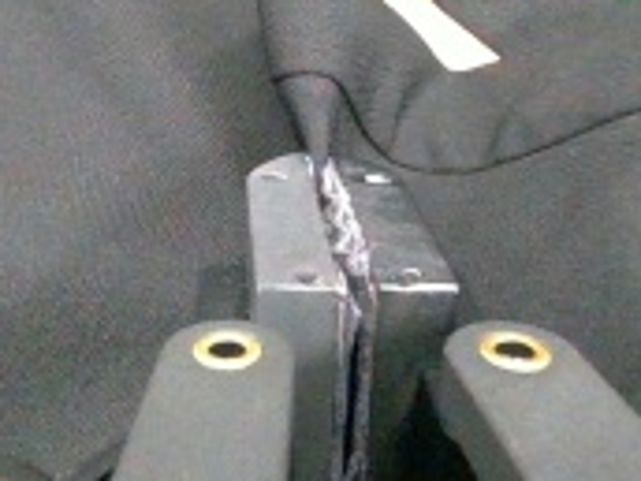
Measured from the camera, the farther of the black cloth at <318, 5> and the spot at <471, 464> is the black cloth at <318, 5>.
Of the two, the spot at <322, 139> and the spot at <113, 46>, the farther is the spot at <113, 46>.
The Euclidean distance from the spot at <322, 139> to the black cloth at <318, 5> measures 2.8 cm.
The spot at <639, 225> is at a depth of 15.0 cm.
